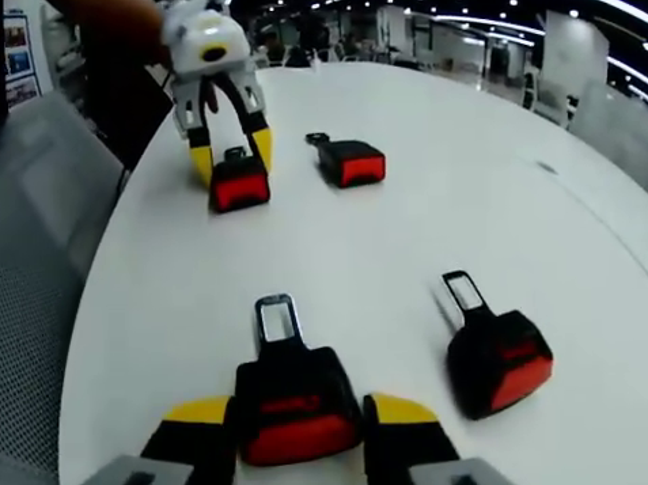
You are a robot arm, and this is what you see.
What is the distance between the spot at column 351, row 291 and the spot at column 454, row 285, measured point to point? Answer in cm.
7.0 cm
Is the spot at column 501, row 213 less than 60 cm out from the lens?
Yes
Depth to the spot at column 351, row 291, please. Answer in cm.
17.3 cm
